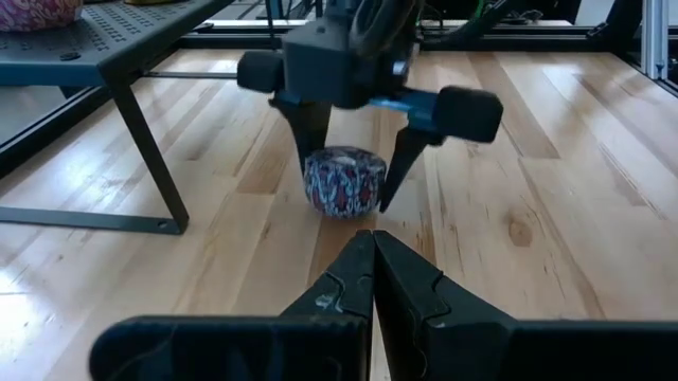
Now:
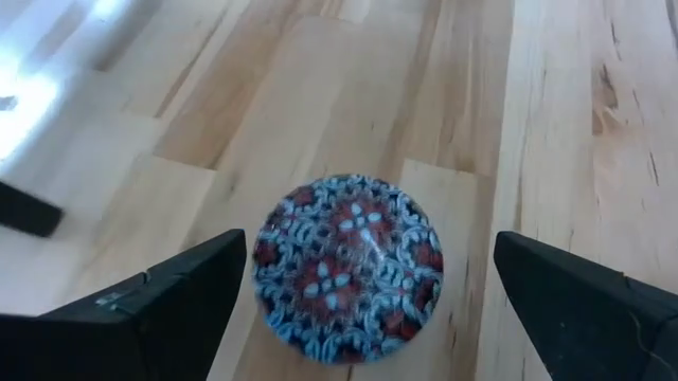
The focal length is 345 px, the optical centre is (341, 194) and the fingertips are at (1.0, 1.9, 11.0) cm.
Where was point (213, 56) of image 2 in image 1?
[259, 148]
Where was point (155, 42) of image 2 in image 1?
[223, 145]
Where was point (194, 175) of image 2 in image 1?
[262, 198]
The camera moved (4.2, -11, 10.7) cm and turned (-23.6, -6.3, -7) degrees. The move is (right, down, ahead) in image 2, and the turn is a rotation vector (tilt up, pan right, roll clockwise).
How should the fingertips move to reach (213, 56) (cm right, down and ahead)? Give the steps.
Same point in image 1: (259, 148)
Lens distortion: small
Without the rotation = (259, 148) rotated by (23.6, 6.3, 7) degrees = (305, -21)
Shift in x = 305 - 213 = 92 px
Pixels from centre = 305 - 341 = -36 px
Depth = (focal length · move right - pixels from centre · move ahead) / shift = (345 · 4.2 - (-36) · 10.7) / 92 = (1449 - (-385.2)) / 92 = 1834.2 / 92 = 19.9 cm
Right of the camera = (x - centre x) · depth / focal length = (213 - 341) · 19.9 / 345 = -7.4 cm
Down from the camera = (y - centre y) · depth / focal length = (56 - 194) · 19.9 / 345 = -8.0 cm
From the fingertips = (right, down, depth) - fingertips = (-7.4, -8.0, 19.9) - (1.0, 1.9, 11.0) = (-8.4, -9.9, 8.9) cm
Between the fingers? no
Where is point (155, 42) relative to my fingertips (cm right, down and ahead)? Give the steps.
Same point in image 1: (223, 145)
Lens distortion: small
Without the rotation = (223, 145) rotated by (23.6, 6.3, 7) degrees = (266, -29)
Shift in x = 266 - 155 = 111 px
Pixels from centre = 266 - 341 = -75 px
Depth = (focal length · move right - pixels from centre · move ahead) / shift = (345 · 4.2 - (-75) · 10.7) / 111 = (1449 - (-802.5)) / 111 = 2251.5 / 111 = 20.3 cm
Right of the camera ≈ -11.1 cm
Down from the camera ≈ -9.0 cm
From the fingertips = (right, down, depth) - fingertips = (-11.1, -9.0, 20.3) - (1.0, 1.9, 11.0) = (-12.1, -10.9, 9.3) cm
Between the fingers? no
